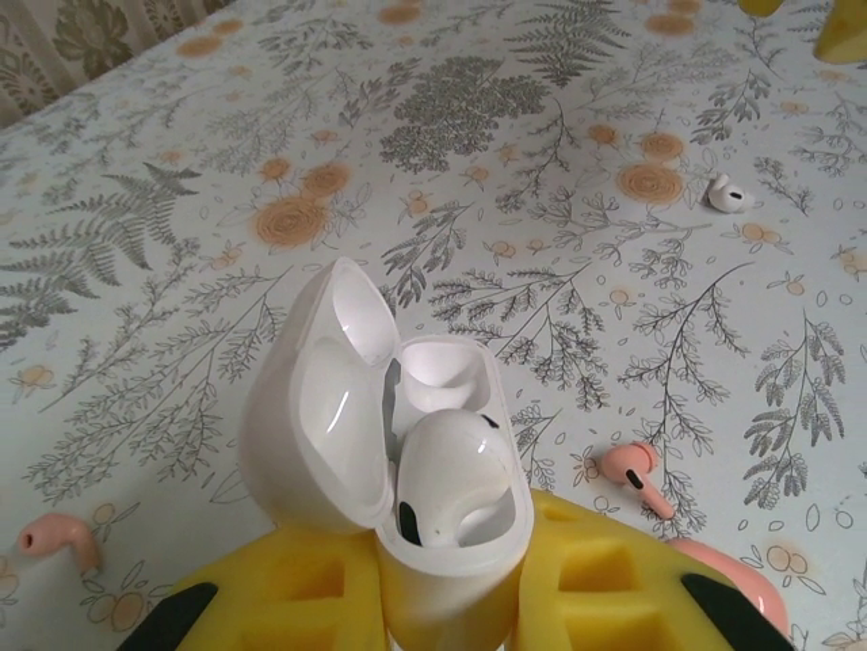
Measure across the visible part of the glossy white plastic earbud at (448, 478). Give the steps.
True size ≈ 1.5 cm
Edges: (397, 478), (511, 478)
Size in the image = 511 − 397 = 114 px
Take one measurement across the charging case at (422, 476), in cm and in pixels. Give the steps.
True size ≈ 4.4 cm
Edges: (281, 334), (519, 573)
Size in the image = √((519 − 281)² + (573 − 334)²) = 337 px
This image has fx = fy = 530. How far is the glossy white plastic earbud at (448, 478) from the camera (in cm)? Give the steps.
Depth = focal length × true size ÷ size in the image = 530 × 1.5 ÷ 114 = 7.0 cm
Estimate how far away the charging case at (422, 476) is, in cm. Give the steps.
Depth = focal length × true size ÷ size in the image = 530 × 4.4 ÷ 337 = 6.9 cm
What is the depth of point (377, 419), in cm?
7.5
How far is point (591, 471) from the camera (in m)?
0.216
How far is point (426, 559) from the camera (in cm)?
6.2
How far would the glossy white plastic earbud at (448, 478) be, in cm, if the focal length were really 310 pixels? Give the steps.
Depth = focal length × true size ÷ size in the image = 310 × 1.5 ÷ 114 = 4.1 cm
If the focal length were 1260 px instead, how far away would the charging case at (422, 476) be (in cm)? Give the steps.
Depth = focal length × true size ÷ size in the image = 1260 × 4.4 ÷ 337 = 16.5 cm
